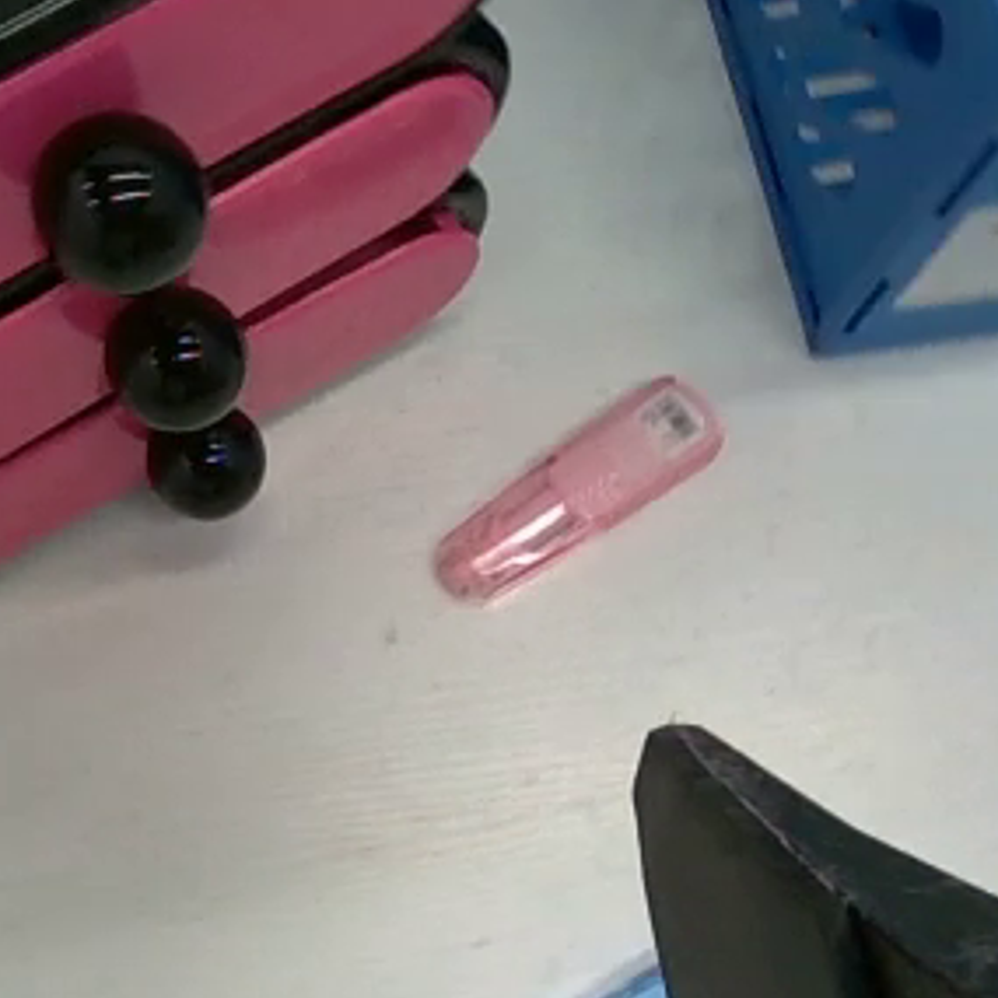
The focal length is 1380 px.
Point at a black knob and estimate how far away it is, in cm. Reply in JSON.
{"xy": [117, 183], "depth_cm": 22.5}
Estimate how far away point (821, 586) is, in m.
0.373
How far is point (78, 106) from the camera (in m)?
0.226
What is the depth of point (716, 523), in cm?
37.8
